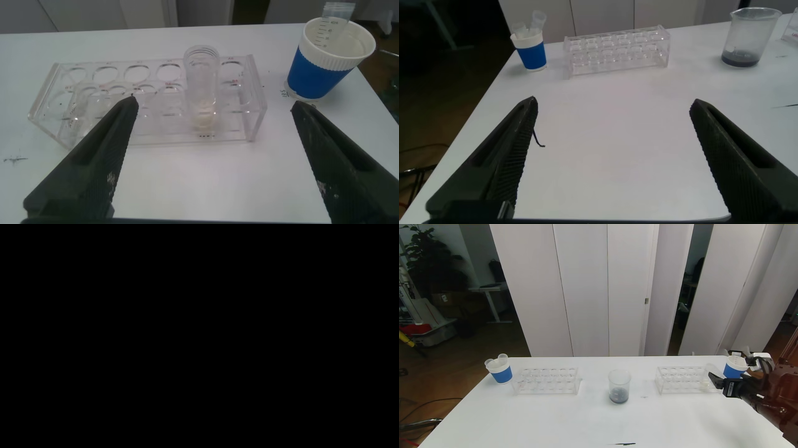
* **distance between point column 126, row 31 and point column 156, row 50 (inches):** 3.2
* **viewer distance to point column 149, row 183 (inches):** 9.0
* **distance from camera to point column 92, row 146 (inches):** 3.3
* **further back: point column 178, row 202 or point column 126, row 31:** point column 126, row 31
* **front-most of point column 185, row 29, point column 44, row 72:** point column 44, row 72
* **point column 156, row 50 camera range (inches):** 13.7
